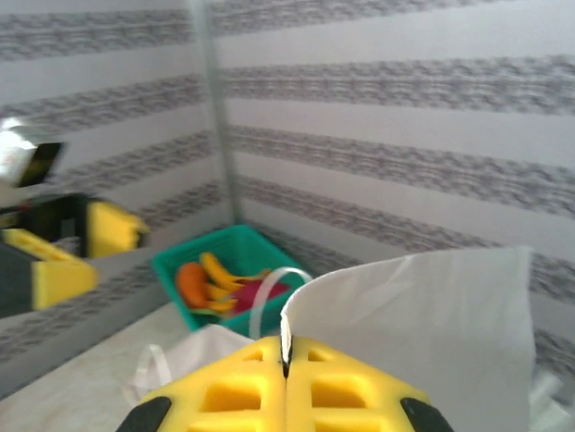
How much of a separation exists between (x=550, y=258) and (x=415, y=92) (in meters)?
0.319

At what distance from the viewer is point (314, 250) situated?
891 mm

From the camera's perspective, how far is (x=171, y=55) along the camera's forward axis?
813 millimetres

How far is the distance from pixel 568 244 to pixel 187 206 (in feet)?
2.591

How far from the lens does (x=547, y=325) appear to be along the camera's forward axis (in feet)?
1.841

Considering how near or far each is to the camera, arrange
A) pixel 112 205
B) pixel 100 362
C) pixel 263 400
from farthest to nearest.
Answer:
pixel 100 362 → pixel 112 205 → pixel 263 400

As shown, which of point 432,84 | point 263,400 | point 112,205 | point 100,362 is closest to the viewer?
point 263,400

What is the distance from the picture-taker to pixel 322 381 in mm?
70

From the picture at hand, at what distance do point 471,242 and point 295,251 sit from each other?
1.477ft

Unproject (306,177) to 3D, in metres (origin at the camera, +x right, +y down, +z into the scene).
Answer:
(0.042, -0.087, 0.816)

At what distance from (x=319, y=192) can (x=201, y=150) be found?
33.6 cm

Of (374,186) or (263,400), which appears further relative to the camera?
(374,186)

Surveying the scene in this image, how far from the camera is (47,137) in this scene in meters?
0.286

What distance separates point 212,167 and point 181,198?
0.382 feet

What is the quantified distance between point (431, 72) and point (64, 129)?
2.189ft

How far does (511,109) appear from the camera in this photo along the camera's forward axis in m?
0.493

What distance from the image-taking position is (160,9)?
0.771 meters

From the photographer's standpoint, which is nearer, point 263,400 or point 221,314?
point 263,400

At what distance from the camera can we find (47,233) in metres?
0.323

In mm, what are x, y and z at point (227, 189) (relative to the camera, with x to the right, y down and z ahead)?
(-165, -74, 1007)

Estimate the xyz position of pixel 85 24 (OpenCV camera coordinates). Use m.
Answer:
(-0.381, -0.361, 0.681)

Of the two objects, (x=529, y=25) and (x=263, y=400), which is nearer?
(x=263, y=400)

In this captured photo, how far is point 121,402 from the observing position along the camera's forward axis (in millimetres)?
650
